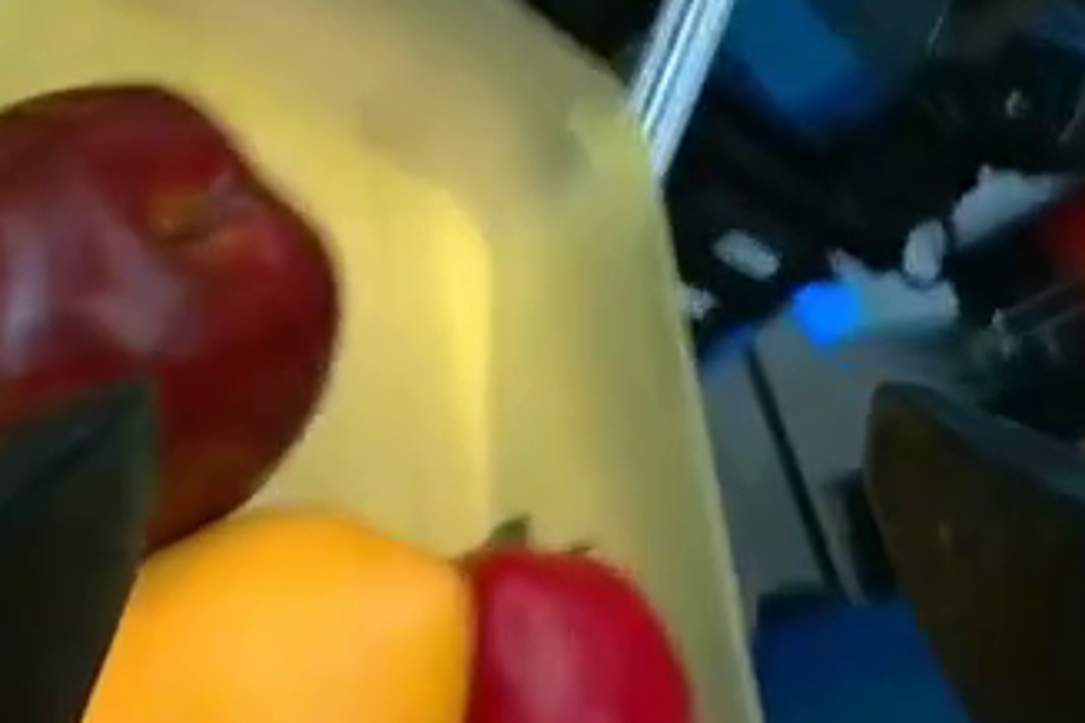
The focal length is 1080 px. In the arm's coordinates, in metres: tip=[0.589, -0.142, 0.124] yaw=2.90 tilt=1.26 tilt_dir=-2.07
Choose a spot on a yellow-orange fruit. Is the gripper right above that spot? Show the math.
Yellow-orange fruit: at (296, 664)
Where the gripper would land: (188, 653)
Error right in the image ≈ 0.014 m
Error up in the image ≈ 0.001 m
Image right, in the arm's axes = (cos(yaw), sin(yaw)) = (cos(2.90), sin(2.90)) = (-0.971, 0.239)
Image up, in the arm's axes = (-sin(yaw), cos(yaw)) = (-0.239, -0.971)
Move = error right * image right + error up * image up = 0.014 * (-0.971, 0.239) + 0.001 * (-0.239, -0.971) = (-0.014, 0.002) m
New position = tip + move = (0.589, -0.142) + (-0.014, 0.002) = (0.575, -0.140) m
Length of the move = sqrt((-0.014)^2 + 0.002^2) = 0.014 m
Lined up (within 0.02 m)? 0.014 < 0.02, so yes
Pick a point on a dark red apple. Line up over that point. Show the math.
Dark red apple: at (97, 296)
Where the gripper would land: (188, 653)
Error right in the image ≈ -0.031 m
Error up in the image ≈ 0.036 m
Image right, in the arm's axes = (cos(yaw), sin(yaw)) = (cos(2.90), sin(2.90)) = (-0.971, 0.239)
Image up, in the arm's axes = (-sin(yaw), cos(yaw)) = (-0.239, -0.971)
Move = error right * image right + error up * image up = -0.031 * (-0.971, 0.239) + 0.036 * (-0.239, -0.971) = (0.021, -0.042) m
New position = tip + move = (0.589, -0.142) + (0.021, -0.042) = (0.610, -0.184) m
Length of the move = sqrt(0.021^2 + (-0.042)^2) = 0.047 m
Lined up before moving (within 0.02 m)? 0.047 >= 0.02, so no
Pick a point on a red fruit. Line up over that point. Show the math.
Red fruit: at (575, 681)
Where the gripper would land: (188, 653)
Error right in the image ≈ 0.067 m
Error up in the image ≈ 0.012 m, ignoring height (the point only appears below the landing spot because of the viewpoint)
Image right, in the arm's axes = (cos(yaw), sin(yaw)) = (cos(2.90), sin(2.90)) = (-0.971, 0.239)
Image up, in the arm's axes = (-sin(yaw), cos(yaw)) = (-0.239, -0.971)
Move = error right * image right + error up * image up = 0.067 * (-0.971, 0.239) + 0.012 * (-0.239, -0.971) = (-0.068, 0.004) m
New position = tip + move = (0.589, -0.142) + (-0.068, 0.004) = (0.521, -0.138) m
Length of the move = sqrt((-0.068)^2 + 0.004^2) = 0.068 m
Lined up before moving (within 0.02 m)? 0.068 >= 0.02, so no
